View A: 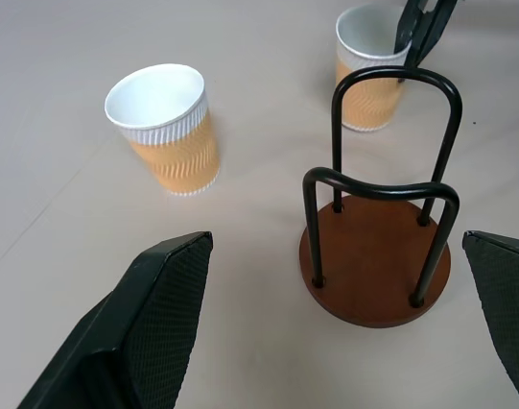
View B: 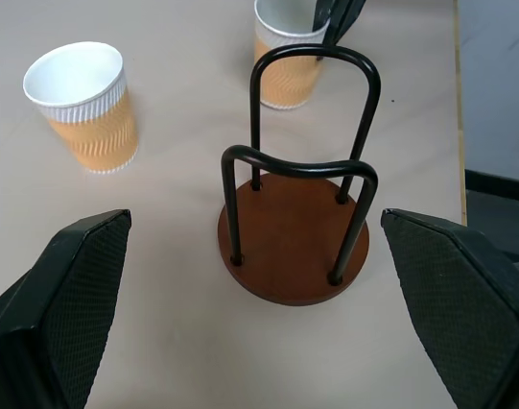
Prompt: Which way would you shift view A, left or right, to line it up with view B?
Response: left

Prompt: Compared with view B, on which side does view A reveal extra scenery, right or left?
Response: left

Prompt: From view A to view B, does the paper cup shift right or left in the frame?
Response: left

